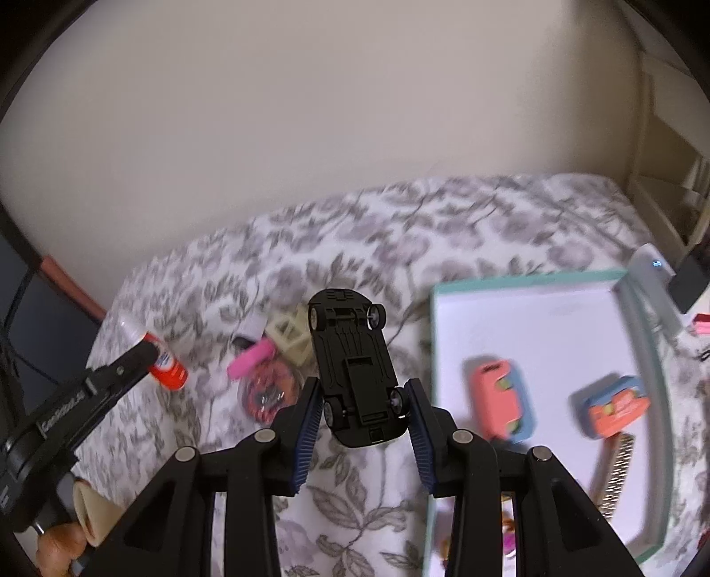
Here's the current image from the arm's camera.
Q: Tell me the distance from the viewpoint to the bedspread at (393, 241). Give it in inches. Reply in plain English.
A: It's 13 in away.
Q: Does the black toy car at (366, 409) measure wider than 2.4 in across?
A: No.
